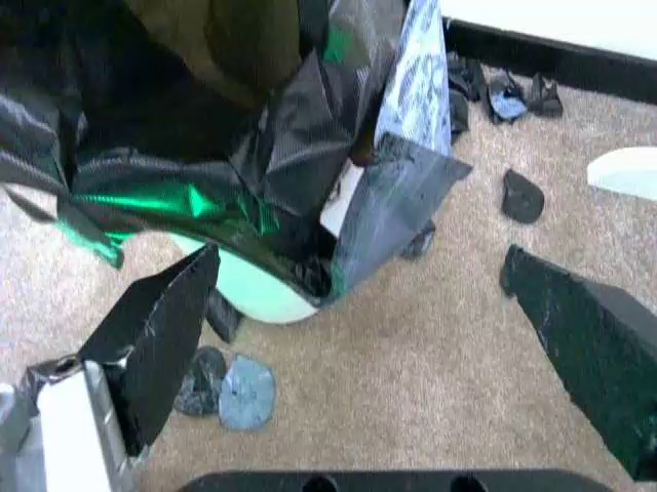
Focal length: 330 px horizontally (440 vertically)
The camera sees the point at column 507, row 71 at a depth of 54.0 cm.
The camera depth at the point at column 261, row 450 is 35.7 cm.
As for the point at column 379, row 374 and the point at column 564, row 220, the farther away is the point at column 564, row 220.
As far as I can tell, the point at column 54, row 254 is 44.9 cm from the camera.
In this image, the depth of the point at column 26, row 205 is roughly 47.7 cm.
